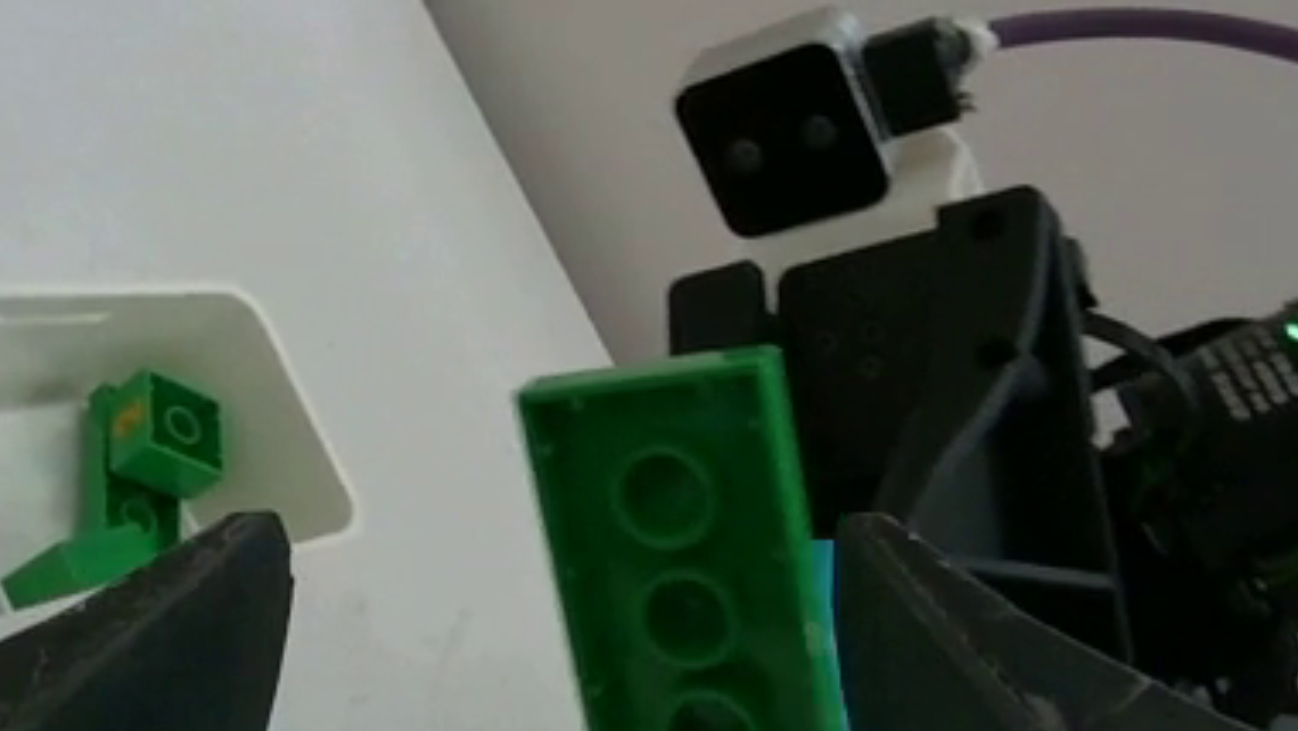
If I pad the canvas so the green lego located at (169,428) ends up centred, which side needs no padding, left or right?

right

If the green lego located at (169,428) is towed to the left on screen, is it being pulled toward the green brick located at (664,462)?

no

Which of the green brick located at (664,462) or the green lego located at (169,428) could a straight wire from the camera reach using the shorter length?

the green brick

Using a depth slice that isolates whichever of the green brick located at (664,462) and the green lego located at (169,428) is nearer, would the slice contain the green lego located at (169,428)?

no

